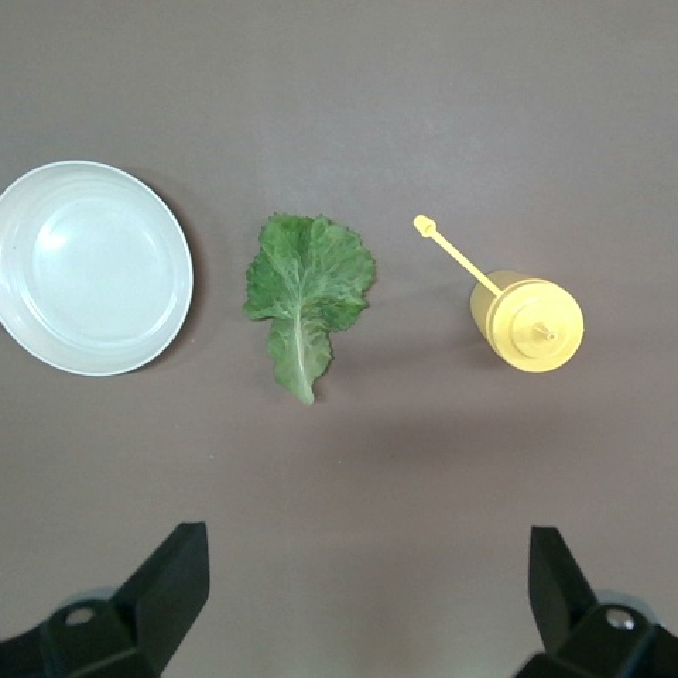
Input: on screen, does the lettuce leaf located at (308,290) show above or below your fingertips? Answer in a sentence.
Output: The lettuce leaf located at (308,290) appears above the fingertips in the shot.
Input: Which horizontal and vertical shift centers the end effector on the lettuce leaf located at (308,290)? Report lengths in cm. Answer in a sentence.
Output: Move the gripper 8.0 cm left and 6.7 cm up.
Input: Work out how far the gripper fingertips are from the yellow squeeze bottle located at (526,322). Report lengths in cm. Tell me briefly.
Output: Something like 22.2 cm.
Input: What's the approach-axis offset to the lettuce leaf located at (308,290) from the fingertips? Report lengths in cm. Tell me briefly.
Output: 35.5 cm ahead.
